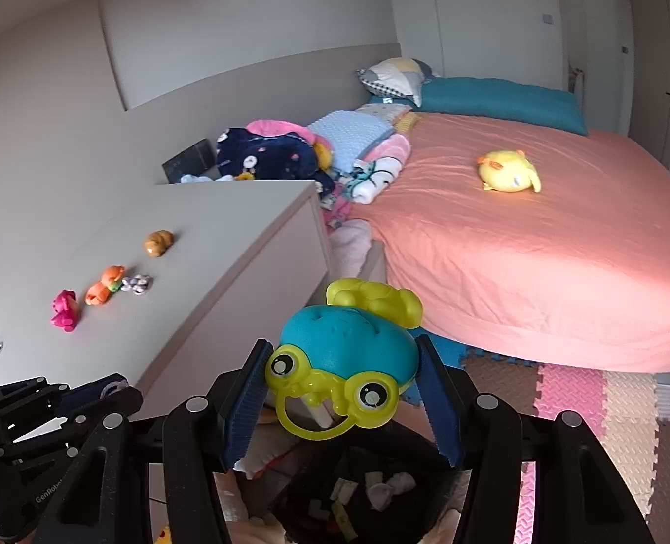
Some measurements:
What's the camera-distance offset of the pink bed at (565,243) beyond the black trash bin at (441,494)?
(1) 4.0 centimetres
(2) 7.1 centimetres
(3) 12.5 centimetres
Answer: 3
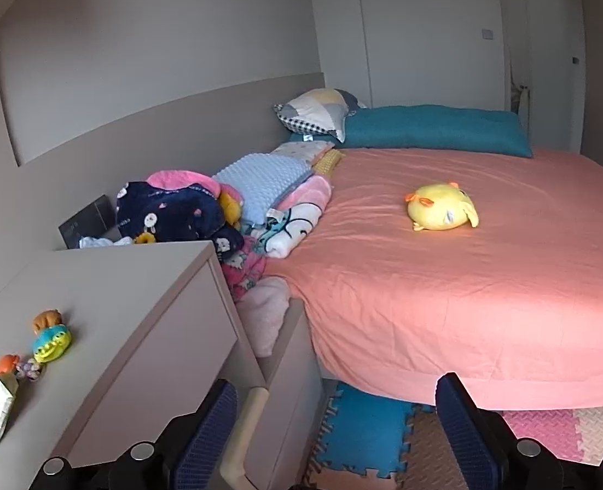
What's the camera-distance offset of the yellow plush at (443,207) beyond the pink bed at (500,284)?
(1) 13.3 centimetres
(2) 21.2 centimetres
Answer: 2
